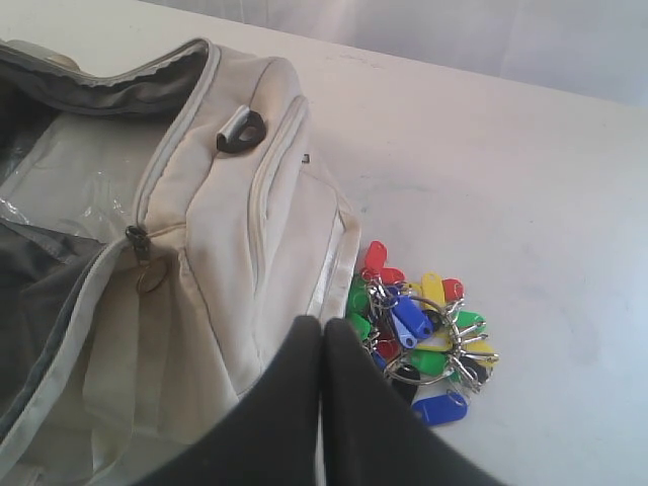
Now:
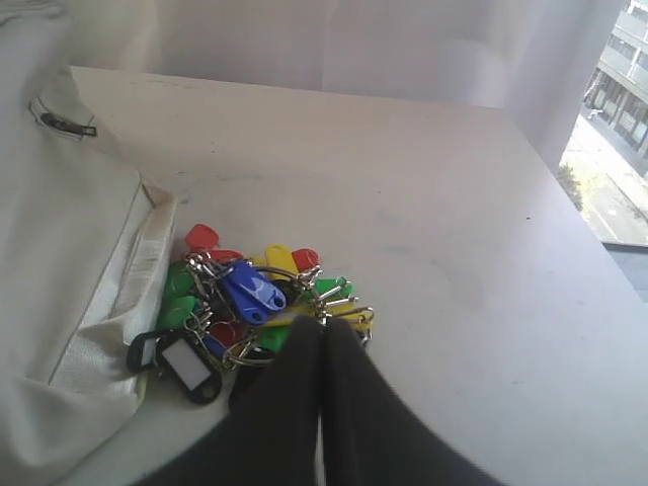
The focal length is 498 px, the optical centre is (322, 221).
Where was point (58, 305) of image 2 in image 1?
[288, 326]
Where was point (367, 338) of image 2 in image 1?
[488, 376]
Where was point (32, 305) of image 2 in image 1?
[276, 327]
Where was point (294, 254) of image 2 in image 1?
[444, 283]
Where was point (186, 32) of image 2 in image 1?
[381, 3]
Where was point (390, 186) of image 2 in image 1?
[543, 217]
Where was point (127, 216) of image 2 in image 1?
[327, 243]
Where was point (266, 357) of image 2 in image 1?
[412, 377]
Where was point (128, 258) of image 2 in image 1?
[326, 281]
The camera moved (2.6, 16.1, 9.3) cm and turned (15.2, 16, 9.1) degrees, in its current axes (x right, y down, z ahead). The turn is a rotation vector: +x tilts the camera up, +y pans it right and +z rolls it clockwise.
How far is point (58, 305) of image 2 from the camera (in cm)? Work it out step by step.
Same point in image 1: (288, 326)
Lens distortion: small
Without the rotation = (288, 326) rotated by (-15.2, -16, -9.1) degrees = (162, 505)
Disparity in y = 505 - 305 = 200 px
Pixels from centre = 505 - 221 = 284 px
Depth = (focal length · move down - pixels from centre · move ahead) / disparity = (498 · 16.1 - 284 · 9.3) / 200 = (8017.8 - 2641.2) / 200 = 5376.6 / 200 = 26.9 cm
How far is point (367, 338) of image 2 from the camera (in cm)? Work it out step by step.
Same point in image 1: (488, 376)
Lens distortion: small
Without the rotation = (488, 376) rotated by (-15.2, -16, -9.1) degrees = (388, 502)
Disparity in y = 502 - 338 = 164 px
Pixels from centre = 502 - 221 = 281 px
Depth = (focal length · move down - pixels from centre · move ahead) / disparity = (498 · 16.1 - 281 · 9.3) / 164 = (8017.8 - 2613.3) / 164 = 5404.5 / 164 = 33.0 cm
